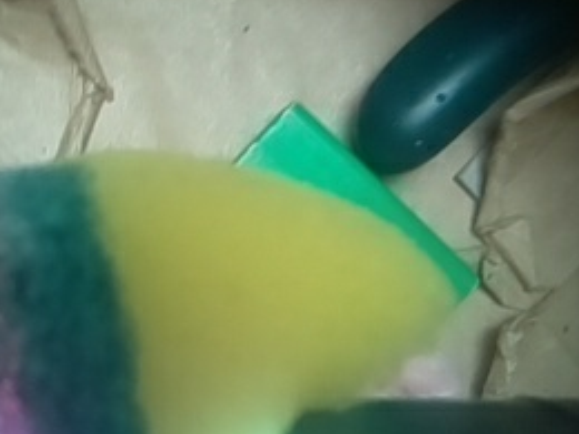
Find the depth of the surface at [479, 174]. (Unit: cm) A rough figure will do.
Approx. 20 centimetres.
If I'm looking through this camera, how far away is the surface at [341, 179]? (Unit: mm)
Approx. 190 millimetres.
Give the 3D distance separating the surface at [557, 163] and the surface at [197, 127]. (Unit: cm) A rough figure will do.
Approx. 9 centimetres.
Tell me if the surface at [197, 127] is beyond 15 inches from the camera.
No.
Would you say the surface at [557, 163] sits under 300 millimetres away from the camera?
Yes.
